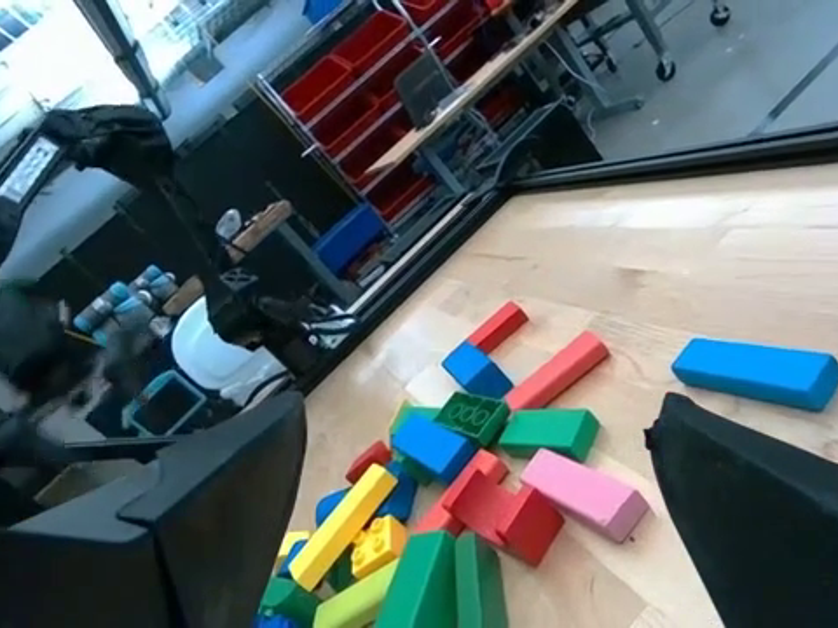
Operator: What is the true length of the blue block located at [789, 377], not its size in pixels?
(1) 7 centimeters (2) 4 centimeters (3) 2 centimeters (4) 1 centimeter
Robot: (1) 7 centimeters
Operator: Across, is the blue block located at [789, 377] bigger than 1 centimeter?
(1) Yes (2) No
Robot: (1) Yes
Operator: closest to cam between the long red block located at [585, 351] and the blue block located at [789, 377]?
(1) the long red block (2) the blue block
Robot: (2) the blue block
